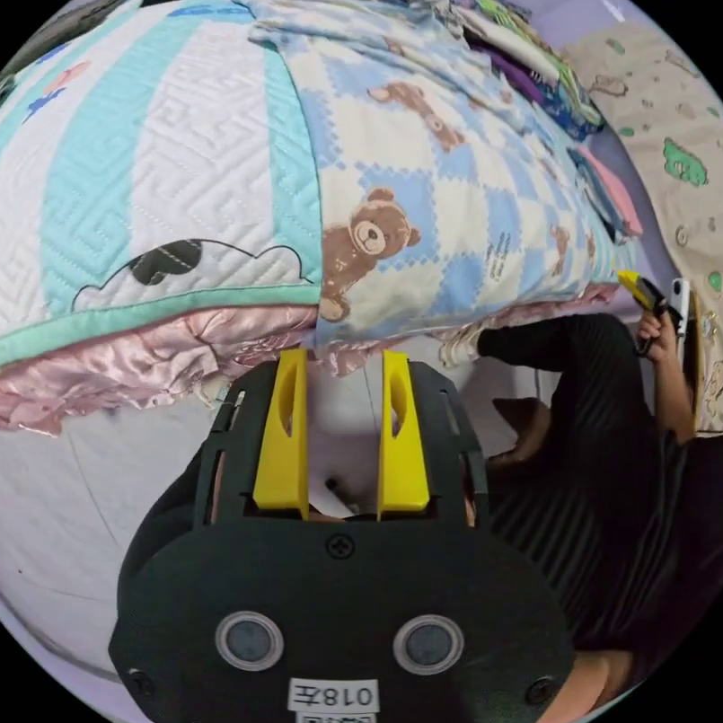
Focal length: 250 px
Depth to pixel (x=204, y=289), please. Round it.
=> 15 centimeters
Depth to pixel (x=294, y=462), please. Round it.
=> 7 centimeters
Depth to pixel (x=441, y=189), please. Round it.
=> 19 centimeters
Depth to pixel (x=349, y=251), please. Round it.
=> 18 centimeters
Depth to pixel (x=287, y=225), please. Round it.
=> 15 centimeters
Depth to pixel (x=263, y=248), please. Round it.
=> 15 centimeters
